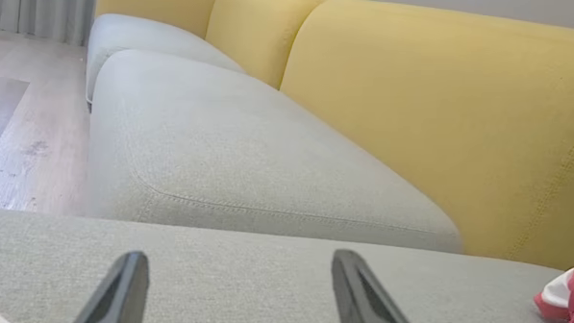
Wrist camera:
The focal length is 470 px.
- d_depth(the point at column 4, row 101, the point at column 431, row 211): 93.4 cm
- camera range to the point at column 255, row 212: 60.0 cm
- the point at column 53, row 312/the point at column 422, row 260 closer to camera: The point at column 53, row 312
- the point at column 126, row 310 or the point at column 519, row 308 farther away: The point at column 519, row 308
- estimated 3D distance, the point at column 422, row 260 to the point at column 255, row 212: 21.4 cm
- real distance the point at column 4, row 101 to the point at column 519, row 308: 185.9 cm
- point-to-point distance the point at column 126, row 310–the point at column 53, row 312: 18.8 cm
